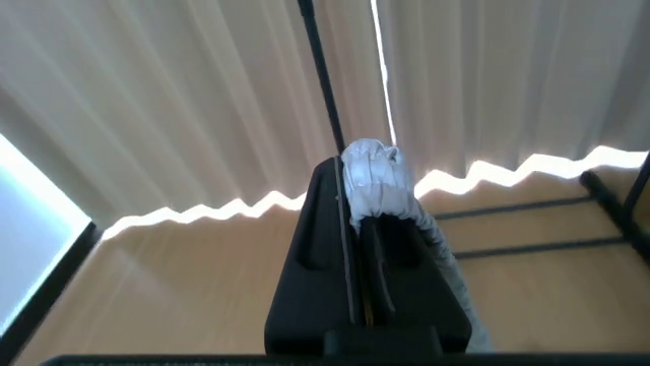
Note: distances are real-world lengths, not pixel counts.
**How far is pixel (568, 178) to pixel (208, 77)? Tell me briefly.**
Roughly 1.248m.

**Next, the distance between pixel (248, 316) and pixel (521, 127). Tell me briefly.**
That's roughly 1.072m.

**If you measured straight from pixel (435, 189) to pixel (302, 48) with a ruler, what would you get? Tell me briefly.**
My estimate is 0.703m.

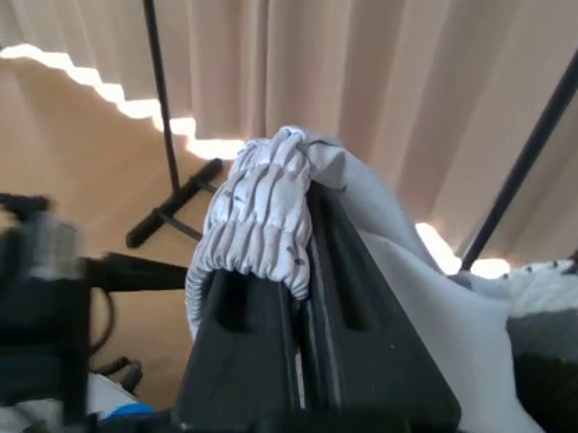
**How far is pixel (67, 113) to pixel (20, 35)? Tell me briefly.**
Roughly 0.492m.

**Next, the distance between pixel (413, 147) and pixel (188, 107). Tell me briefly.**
That's roughly 0.729m.

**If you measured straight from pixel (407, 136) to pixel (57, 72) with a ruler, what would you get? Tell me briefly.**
My estimate is 1.461m.

